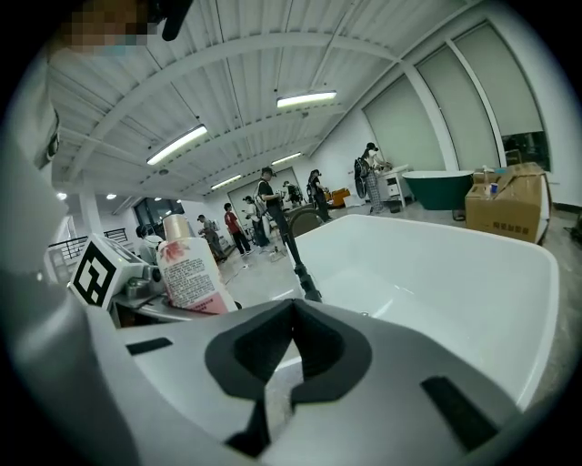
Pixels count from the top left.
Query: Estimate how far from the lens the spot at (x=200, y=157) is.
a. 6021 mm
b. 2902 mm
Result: b. 2902 mm
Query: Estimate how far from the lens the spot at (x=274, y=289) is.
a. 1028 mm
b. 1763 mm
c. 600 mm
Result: b. 1763 mm
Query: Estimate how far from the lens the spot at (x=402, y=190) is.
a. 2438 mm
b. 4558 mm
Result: a. 2438 mm
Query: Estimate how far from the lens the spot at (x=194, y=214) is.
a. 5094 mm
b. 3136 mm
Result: a. 5094 mm
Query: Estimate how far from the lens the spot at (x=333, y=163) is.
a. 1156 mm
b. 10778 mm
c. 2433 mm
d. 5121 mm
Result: d. 5121 mm
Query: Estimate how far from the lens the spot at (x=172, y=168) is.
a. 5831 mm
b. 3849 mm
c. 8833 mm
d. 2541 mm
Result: d. 2541 mm
